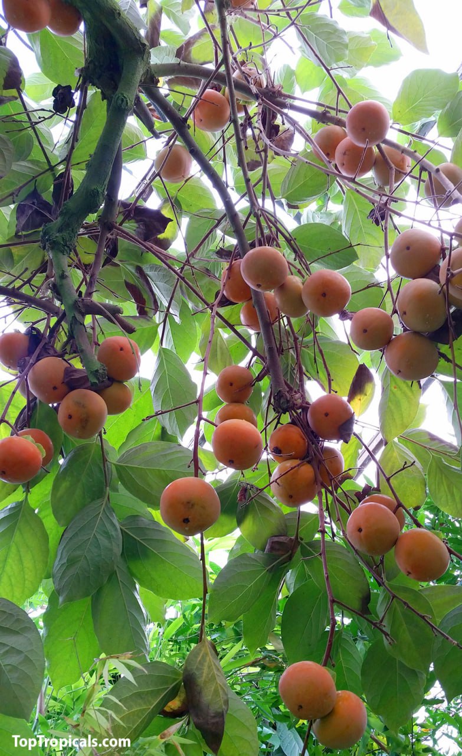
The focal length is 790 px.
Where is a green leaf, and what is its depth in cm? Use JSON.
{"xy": [87, 552], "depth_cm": 75.6}
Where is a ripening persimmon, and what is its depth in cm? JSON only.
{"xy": [189, 505], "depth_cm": 69.7}
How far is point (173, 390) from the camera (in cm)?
96.1
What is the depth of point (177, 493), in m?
0.70
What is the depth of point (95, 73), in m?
0.79
